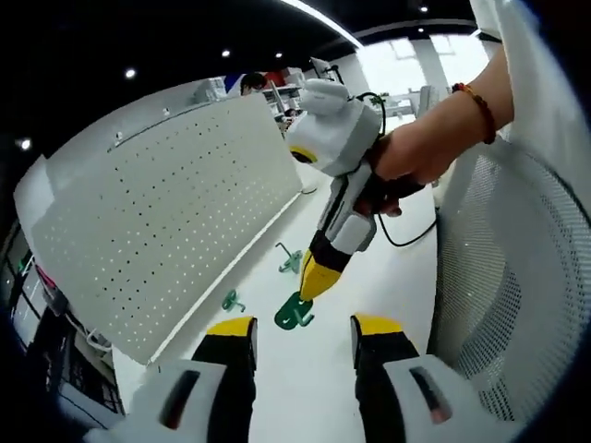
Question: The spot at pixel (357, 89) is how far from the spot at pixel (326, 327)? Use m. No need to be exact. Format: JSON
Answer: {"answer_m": 5.77}

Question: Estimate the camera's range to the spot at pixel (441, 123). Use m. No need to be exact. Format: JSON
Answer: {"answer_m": 0.12}

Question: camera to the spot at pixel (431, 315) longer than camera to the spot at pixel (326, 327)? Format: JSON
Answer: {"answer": false}

